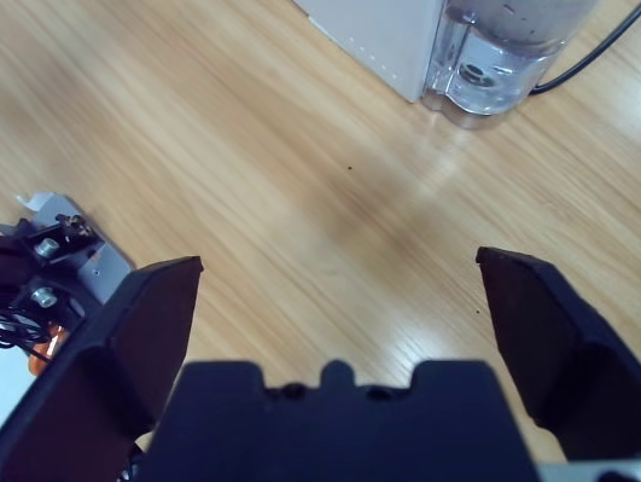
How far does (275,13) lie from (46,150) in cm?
25.4

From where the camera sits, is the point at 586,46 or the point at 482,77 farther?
the point at 586,46

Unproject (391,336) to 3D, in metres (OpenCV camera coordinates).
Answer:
(0.059, 0.079, 0.288)

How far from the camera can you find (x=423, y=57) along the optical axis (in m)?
0.255

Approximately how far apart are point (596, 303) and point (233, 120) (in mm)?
342

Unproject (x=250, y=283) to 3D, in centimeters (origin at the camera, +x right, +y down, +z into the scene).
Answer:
(-6.1, 3.7, 31.2)

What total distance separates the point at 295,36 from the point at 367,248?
203 millimetres

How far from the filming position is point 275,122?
33.3 cm

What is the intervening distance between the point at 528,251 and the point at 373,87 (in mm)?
191

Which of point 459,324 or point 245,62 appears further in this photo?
point 245,62

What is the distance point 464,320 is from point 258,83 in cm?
27.4

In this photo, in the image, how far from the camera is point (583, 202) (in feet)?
0.929

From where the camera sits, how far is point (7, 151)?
0.370m

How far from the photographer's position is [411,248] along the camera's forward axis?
29.8 centimetres

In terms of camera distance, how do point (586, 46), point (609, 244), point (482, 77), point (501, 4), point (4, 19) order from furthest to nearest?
point (4, 19) > point (586, 46) > point (609, 244) > point (482, 77) > point (501, 4)

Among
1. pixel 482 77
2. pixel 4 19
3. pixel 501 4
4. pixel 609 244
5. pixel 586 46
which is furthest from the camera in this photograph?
pixel 4 19

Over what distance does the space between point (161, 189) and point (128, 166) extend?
4.0 centimetres

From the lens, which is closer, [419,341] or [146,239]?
[419,341]

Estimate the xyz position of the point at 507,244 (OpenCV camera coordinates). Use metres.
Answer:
(0.152, 0.003, 0.287)

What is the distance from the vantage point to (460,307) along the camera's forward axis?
284mm

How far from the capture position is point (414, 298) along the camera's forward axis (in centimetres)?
29.0

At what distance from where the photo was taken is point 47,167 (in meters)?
0.360

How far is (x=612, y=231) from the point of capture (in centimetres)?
27.6
